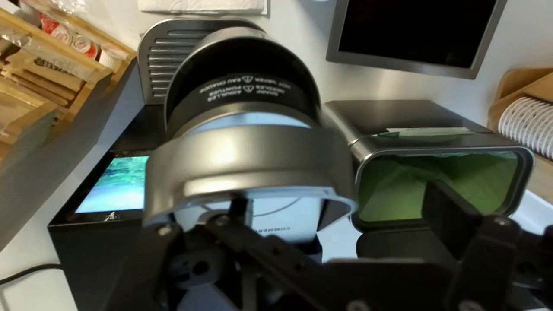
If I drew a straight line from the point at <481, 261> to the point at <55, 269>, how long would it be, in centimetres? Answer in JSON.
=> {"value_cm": 73.6}
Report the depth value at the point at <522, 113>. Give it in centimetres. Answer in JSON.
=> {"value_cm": 55.3}
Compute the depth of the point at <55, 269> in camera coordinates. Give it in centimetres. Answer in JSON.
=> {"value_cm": 60.9}
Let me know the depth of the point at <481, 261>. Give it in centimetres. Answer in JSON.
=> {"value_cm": 8.7}
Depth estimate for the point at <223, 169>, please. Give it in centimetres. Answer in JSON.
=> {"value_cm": 13.1}
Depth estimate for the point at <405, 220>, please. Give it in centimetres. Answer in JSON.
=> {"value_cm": 42.6}
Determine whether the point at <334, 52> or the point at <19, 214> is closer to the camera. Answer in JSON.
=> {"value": "point at <19, 214>"}
